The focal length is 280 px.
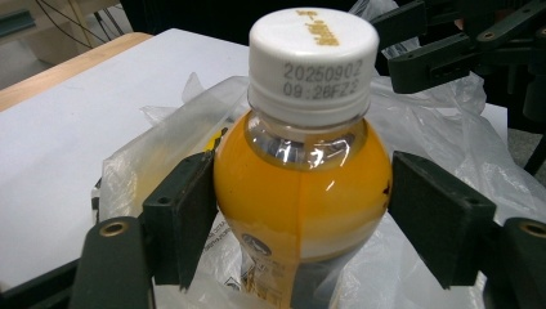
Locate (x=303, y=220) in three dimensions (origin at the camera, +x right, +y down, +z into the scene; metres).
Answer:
(0.008, 0.017, 0.069)

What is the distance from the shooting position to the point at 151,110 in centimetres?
30.2

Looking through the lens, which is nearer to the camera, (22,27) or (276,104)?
(276,104)

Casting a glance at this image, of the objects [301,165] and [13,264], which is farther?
[13,264]

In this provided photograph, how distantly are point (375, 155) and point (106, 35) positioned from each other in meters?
1.756

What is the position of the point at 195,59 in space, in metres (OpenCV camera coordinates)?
(-0.110, -0.133, 0.393)

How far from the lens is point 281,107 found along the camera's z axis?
6.2cm

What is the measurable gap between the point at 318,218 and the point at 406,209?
1.27 inches

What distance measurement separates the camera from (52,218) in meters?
0.213

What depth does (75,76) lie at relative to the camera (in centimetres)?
36.0

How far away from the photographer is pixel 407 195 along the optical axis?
0.082 m

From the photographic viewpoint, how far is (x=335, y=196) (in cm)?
6.9

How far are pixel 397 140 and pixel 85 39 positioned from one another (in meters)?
1.555

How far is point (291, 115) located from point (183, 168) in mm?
41

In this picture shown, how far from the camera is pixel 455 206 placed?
64 millimetres

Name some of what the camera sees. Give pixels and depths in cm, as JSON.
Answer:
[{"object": "orange juice bottle", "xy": [303, 187], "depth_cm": 6.9}]

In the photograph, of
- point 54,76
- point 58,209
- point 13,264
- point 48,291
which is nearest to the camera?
point 48,291

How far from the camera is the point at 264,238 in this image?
7.6 centimetres
